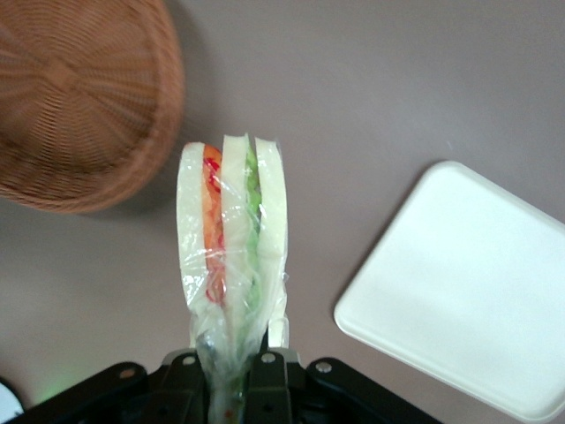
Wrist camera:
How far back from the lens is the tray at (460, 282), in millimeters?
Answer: 455
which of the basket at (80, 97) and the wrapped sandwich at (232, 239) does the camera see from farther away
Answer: basket
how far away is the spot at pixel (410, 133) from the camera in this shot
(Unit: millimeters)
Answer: 406
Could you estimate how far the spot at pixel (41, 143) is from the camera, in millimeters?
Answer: 408
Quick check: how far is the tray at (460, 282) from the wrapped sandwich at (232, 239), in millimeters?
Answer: 425
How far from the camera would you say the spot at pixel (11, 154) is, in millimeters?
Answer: 404
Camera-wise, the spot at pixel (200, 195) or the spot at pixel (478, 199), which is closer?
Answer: spot at pixel (200, 195)
